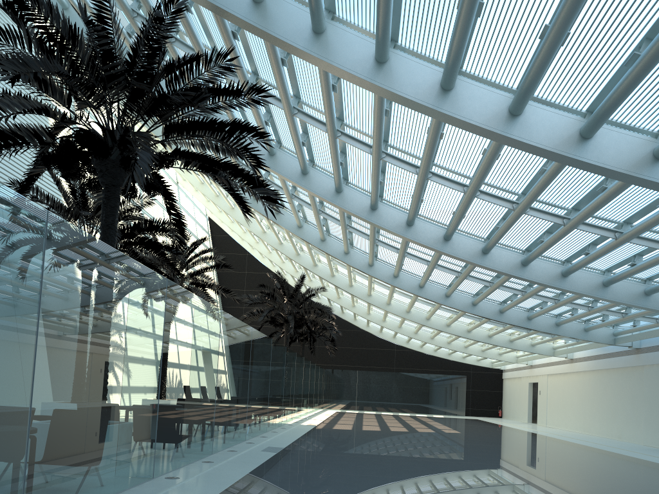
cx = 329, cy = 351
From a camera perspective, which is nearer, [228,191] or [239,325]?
[228,191]

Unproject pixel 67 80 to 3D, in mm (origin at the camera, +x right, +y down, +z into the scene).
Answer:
(-3247, -3369, 6965)

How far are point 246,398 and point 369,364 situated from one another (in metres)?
25.7

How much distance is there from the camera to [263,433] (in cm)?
1527

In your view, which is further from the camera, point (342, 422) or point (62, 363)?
point (342, 422)

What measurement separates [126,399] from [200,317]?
9.48ft

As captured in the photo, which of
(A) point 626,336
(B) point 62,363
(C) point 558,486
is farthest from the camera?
(A) point 626,336

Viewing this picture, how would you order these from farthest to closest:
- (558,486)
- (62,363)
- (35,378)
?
(558,486) → (62,363) → (35,378)

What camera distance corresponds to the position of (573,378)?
24.9 m

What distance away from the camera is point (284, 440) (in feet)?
45.5

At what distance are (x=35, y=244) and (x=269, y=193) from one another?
157 inches

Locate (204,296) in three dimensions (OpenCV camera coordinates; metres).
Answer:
(-4.28, -1.87, 19.27)

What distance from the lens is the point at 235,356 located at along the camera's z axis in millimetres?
11620

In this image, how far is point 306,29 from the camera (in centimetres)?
761

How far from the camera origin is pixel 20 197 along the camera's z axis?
4296 millimetres

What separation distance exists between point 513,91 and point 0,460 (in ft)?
23.9

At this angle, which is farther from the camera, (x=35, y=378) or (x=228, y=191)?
(x=228, y=191)

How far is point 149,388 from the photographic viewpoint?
704 cm

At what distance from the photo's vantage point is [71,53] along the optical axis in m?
7.61

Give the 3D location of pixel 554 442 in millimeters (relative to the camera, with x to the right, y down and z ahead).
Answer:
(7324, 2960, 18271)

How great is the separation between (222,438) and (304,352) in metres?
27.7

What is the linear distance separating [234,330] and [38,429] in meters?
6.83

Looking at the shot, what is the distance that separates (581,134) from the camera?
23.8 ft
